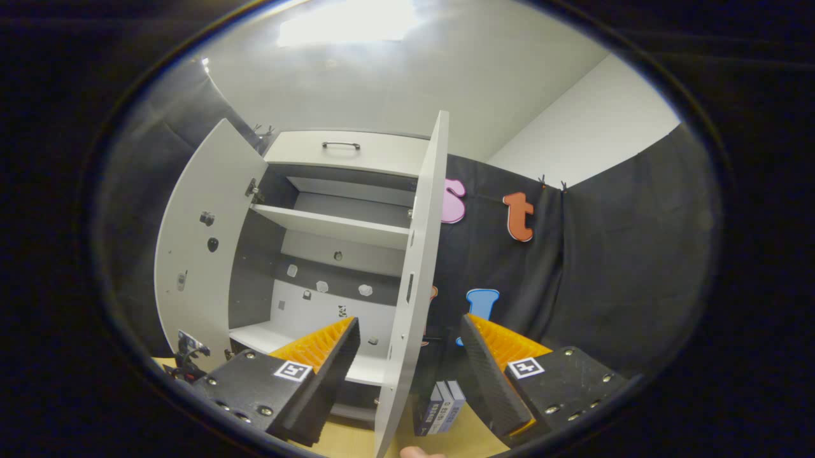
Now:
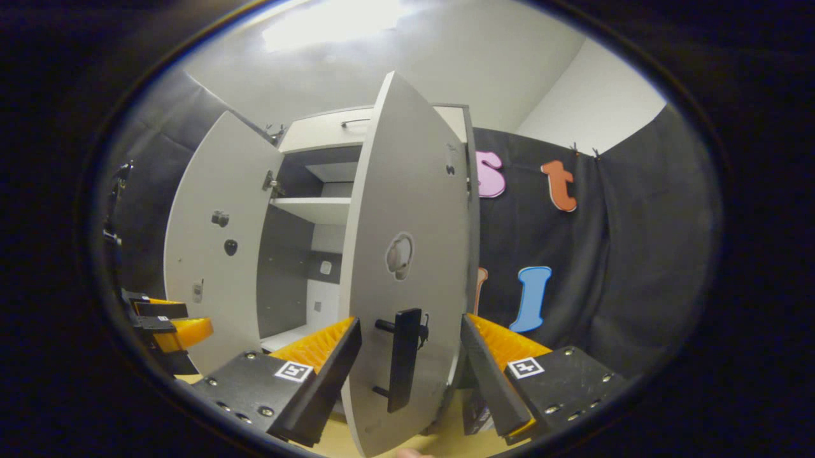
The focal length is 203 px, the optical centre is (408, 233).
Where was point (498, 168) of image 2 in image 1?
[460, 196]
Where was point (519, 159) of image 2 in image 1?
[483, 189]
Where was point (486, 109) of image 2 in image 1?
[468, 134]
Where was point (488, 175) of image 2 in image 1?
[451, 202]
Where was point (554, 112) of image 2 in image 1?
[533, 144]
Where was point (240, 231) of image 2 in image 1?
[222, 231]
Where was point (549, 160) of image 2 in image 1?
[512, 192]
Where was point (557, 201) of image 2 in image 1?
[513, 231]
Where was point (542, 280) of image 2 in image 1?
[490, 301]
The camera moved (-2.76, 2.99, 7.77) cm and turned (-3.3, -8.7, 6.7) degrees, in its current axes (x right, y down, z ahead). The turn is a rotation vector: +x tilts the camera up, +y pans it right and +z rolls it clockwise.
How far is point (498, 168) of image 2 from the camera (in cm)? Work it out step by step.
Same point in image 1: (460, 196)
Lens distortion: too large to triangulate
Depth ≈ 74.6 cm
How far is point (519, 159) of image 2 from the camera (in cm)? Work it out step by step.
Same point in image 1: (483, 189)
Lens distortion: too large to triangulate
Depth ≈ 73.9 cm
